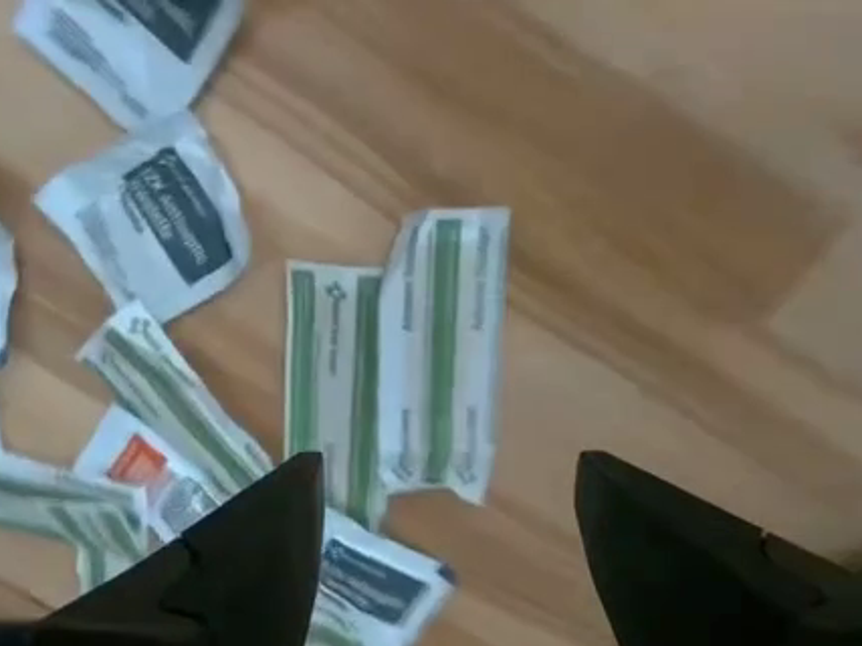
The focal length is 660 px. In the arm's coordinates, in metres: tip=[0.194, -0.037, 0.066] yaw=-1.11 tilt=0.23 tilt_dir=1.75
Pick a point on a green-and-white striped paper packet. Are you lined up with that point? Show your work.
Green-and-white striped paper packet: pixel (132, 356)
Spot straight below the gripper: (499, 352)
Gap right in the picture ≈ -0.110 m
Gap up in the picture ≈ -0.007 m
Picture right, in the arm's axes = (cos(yaw), sin(yaw)) = (cos(-1.11), sin(-1.11)) = (0.445, -0.896)
Picture up, in the arm's axes = (-sin(yaw), cos(yaw)) = (0.896, 0.445)
Move = gap right * picture right + gap up * picture up = -0.110 * (0.445, -0.896) + (-0.007) * (0.896, 0.445) = (-0.055, 0.095) m
Goal = tip + move = (0.194, -0.037) + (-0.055, 0.095) = (0.139, 0.058) m
Length of the move = sqrt((-0.055)^2 + 0.095^2) = 0.110 m
Lined up (within 0.02 m)? 0.110 >= 0.02, so no
